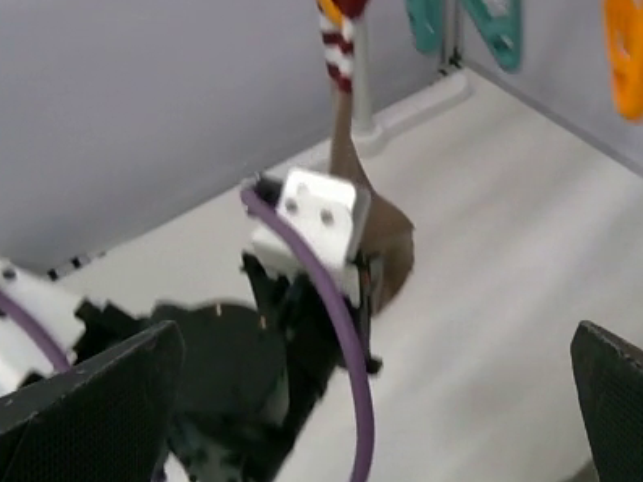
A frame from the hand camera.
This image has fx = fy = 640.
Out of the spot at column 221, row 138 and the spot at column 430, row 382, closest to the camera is the spot at column 430, row 382.
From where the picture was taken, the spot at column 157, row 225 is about 32.5 inches away.
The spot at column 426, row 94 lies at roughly 36.0 inches from the camera.
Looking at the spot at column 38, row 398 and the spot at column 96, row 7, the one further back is the spot at column 96, row 7.
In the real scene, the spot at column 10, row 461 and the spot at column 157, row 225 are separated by 29.9 inches, point to point.
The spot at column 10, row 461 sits 3.4 inches from the camera.
